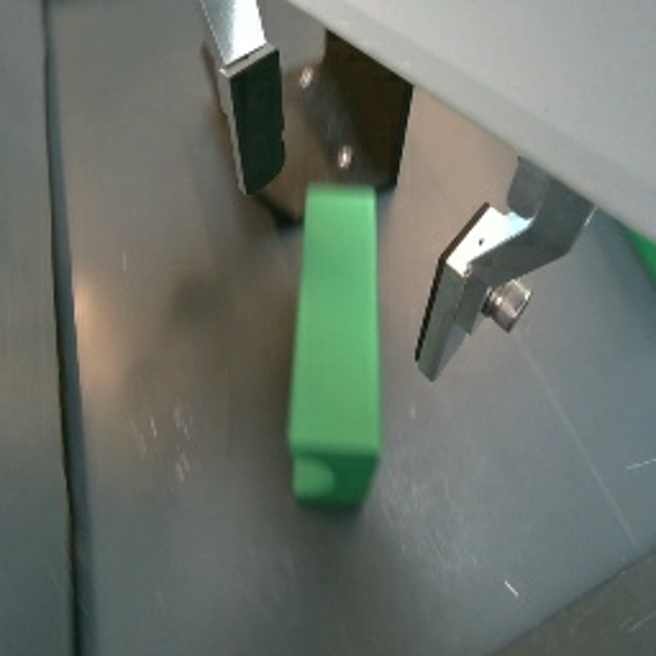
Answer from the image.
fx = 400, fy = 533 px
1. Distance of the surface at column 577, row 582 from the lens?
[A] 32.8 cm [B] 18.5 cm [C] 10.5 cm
[B] 18.5 cm
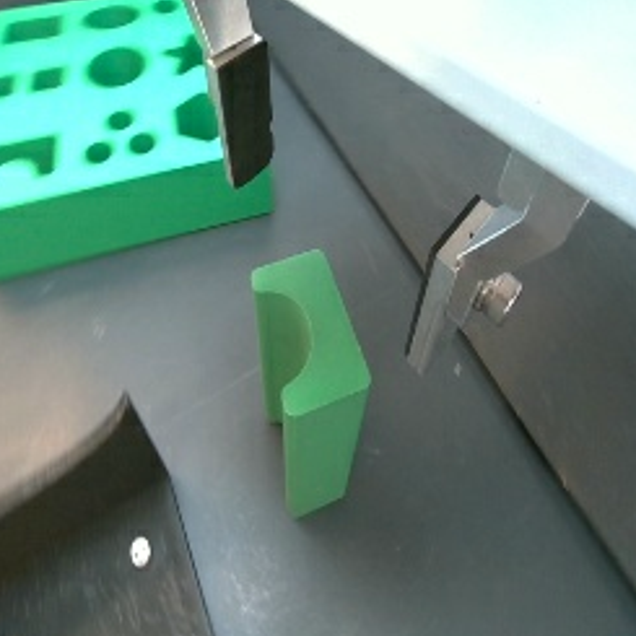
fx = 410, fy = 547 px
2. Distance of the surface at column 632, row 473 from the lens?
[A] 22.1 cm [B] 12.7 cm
[A] 22.1 cm
